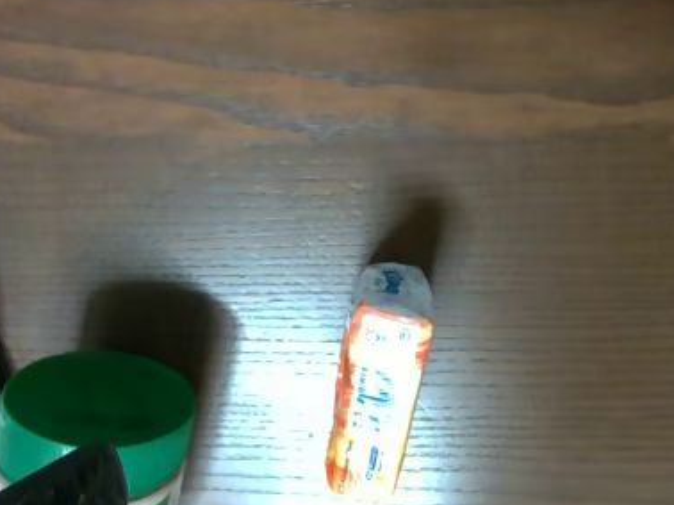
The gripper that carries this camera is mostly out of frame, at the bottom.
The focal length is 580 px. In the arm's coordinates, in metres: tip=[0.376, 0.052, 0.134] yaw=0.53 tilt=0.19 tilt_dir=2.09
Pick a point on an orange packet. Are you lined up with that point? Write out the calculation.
Orange packet: at (386, 345)
Going straight down, the gripper lands at: (403, 308)
Offset right in the image: about -0.006 m
Offset up in the image: about -0.012 m
Image right, in the arm's axes = (cos(yaw), sin(yaw)) = (cos(0.53), sin(0.53)) = (0.863, 0.506)
Image up, in the arm's axes = (-sin(yaw), cos(yaw)) = (-0.506, 0.863)
Move = offset right * image right + offset up * image up = -0.006 * (0.863, 0.506) + (-0.012) * (-0.506, 0.863) = (0.001, -0.013) m
New position = tip + move = (0.376, 0.052) + (0.001, -0.013) = (0.377, 0.039) m
Length of the move = sqrt(0.001^2 + (-0.013)^2) = 0.013 m
Lined up (within 0.02 m)? 0.013 < 0.02, so yes
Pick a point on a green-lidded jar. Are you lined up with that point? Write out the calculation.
Green-lidded jar: at (90, 397)
Going straight down, the gripper lands at: (403, 308)
Offset right in the image: about -0.116 m
Offset up in the image: about -0.039 m
Image right, in the arm's axes = (cos(yaw), sin(yaw)) = (cos(0.53), sin(0.53)) = (0.863, 0.506)
Image up, in the arm's axes = (-sin(yaw), cos(yaw)) = (-0.506, 0.863)
Move = offset right * image right + offset up * image up = -0.116 * (0.863, 0.506) + (-0.039) * (-0.506, 0.863) = (-0.080, -0.092) m
New position = tip + move = (0.376, 0.052) + (-0.080, -0.092) = (0.296, -0.040) m
Length of the move = sqrt((-0.080)^2 + (-0.092)^2) = 0.122 m
Lined up (within 0.02 m)? 0.122 >= 0.02, so no
